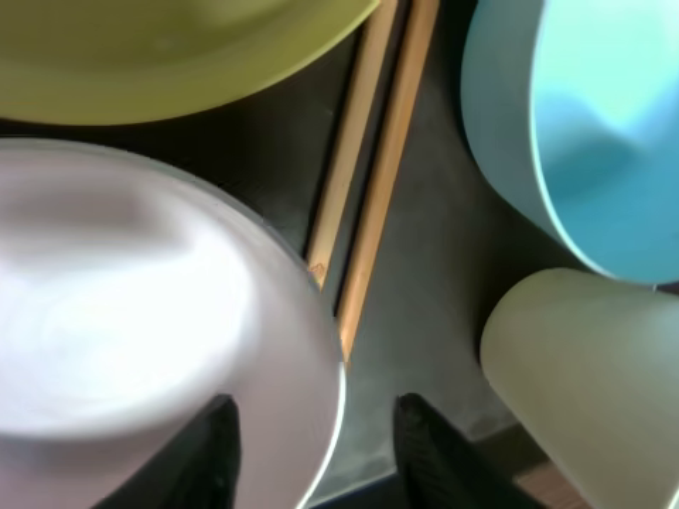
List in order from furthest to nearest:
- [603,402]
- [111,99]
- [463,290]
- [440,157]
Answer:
[463,290]
[440,157]
[603,402]
[111,99]

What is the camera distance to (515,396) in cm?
16.6

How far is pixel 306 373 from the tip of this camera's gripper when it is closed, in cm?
2.3

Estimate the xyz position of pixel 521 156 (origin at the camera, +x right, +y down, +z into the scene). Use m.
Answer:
(0.044, -0.024, 0.115)

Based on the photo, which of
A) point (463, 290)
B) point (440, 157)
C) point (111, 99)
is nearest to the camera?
point (111, 99)

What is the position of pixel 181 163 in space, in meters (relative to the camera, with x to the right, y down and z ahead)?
(-0.044, -0.025, 0.126)

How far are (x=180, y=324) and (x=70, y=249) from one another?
3.8 cm

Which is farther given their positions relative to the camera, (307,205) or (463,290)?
(463,290)

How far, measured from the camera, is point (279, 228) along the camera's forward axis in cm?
14.2

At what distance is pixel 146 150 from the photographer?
12.1 cm

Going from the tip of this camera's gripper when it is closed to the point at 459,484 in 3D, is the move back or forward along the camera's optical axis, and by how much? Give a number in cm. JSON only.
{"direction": "back", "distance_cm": 3.6}

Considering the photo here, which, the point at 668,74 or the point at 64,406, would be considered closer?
the point at 64,406

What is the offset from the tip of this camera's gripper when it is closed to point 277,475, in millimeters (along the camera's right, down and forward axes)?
(-9, 23, 22)

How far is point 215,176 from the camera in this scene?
130 mm

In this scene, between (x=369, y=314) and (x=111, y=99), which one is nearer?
(x=111, y=99)

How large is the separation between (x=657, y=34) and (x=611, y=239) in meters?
0.076

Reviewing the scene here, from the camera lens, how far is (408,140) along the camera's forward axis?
0.486 ft

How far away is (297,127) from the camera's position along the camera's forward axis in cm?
13.4

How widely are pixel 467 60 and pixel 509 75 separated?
0.029m

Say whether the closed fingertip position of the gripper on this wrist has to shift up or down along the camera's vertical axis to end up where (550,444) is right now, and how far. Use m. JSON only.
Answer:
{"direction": "down", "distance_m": 0.027}

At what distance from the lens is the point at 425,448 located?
0.070 meters

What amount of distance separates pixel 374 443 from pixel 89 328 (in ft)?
0.381

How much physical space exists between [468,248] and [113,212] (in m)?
0.119

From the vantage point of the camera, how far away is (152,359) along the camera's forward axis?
5.38 inches

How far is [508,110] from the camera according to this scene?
11.7cm

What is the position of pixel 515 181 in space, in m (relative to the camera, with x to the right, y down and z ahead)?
(0.048, -0.020, 0.128)
